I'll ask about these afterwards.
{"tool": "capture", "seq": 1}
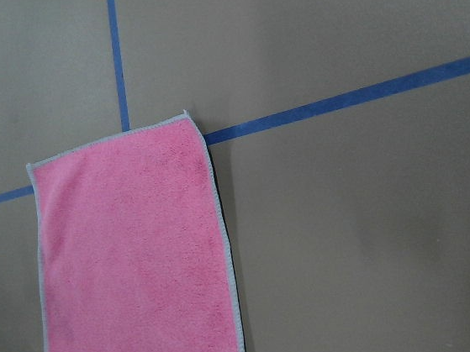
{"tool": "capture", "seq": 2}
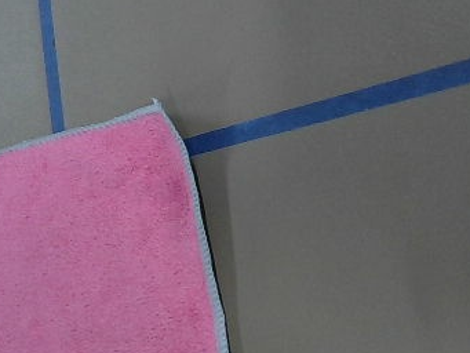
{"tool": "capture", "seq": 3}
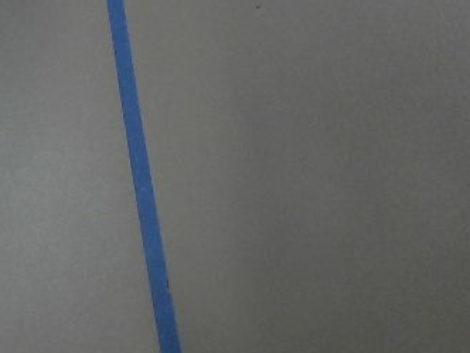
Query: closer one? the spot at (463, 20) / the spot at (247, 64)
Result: spot at (463, 20)
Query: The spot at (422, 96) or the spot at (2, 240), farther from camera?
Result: spot at (2, 240)
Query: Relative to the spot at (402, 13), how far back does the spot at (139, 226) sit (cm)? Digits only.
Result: 4.4
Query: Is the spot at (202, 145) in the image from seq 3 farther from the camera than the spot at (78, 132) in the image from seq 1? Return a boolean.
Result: False
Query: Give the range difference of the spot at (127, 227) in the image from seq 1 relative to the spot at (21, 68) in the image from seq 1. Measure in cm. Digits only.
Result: -10.5
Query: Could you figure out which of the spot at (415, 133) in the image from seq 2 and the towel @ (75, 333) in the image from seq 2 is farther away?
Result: towel @ (75, 333) in the image from seq 2
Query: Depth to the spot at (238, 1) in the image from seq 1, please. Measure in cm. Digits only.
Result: 31.8
